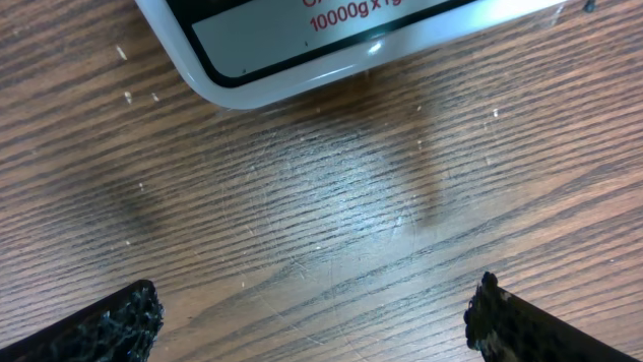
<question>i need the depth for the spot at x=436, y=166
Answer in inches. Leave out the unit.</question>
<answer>4</answer>
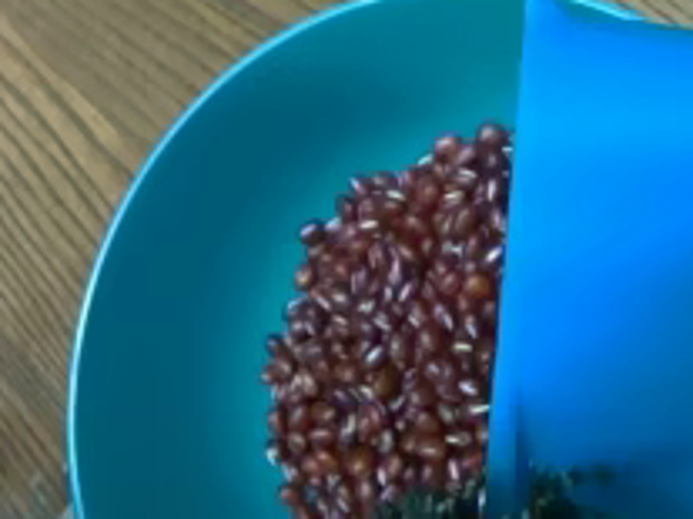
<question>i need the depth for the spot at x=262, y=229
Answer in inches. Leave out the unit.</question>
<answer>11</answer>
